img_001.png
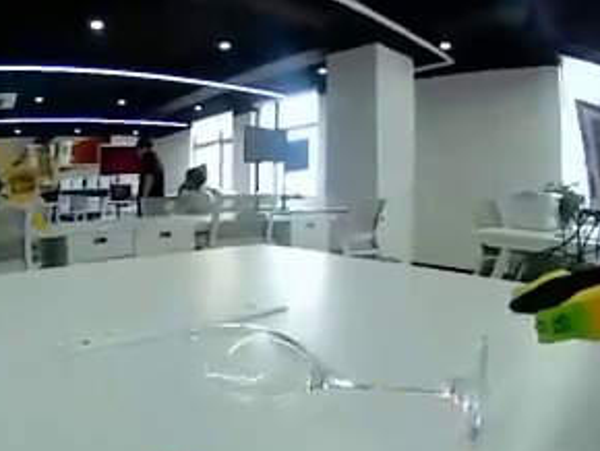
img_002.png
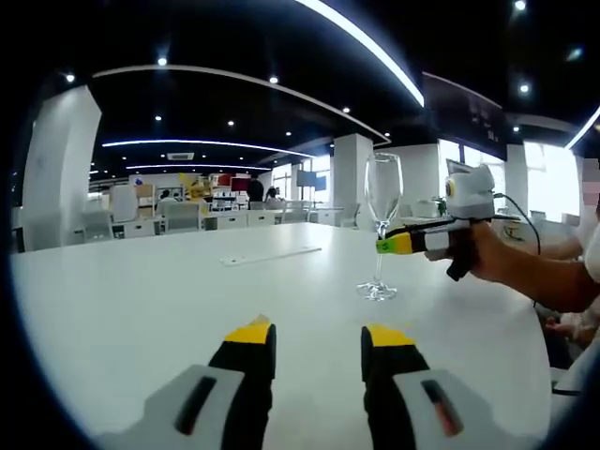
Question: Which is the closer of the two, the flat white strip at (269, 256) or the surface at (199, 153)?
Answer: flat white strip at (269, 256)

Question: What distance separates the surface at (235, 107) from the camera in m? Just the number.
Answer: 3.06

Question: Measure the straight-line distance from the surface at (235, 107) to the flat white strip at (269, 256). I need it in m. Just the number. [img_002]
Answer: 3.76

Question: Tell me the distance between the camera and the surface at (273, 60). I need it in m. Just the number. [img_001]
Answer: 5.26

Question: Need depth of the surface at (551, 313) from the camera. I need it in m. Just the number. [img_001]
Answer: 0.21

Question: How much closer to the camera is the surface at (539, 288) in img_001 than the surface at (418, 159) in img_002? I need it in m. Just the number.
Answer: 4.01

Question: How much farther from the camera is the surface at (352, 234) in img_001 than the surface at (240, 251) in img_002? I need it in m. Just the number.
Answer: 3.10

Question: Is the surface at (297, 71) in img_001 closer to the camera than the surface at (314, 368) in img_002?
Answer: no

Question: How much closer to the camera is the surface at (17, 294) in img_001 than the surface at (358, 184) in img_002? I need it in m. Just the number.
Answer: 3.75

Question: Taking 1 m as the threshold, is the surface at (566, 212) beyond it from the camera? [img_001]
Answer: yes

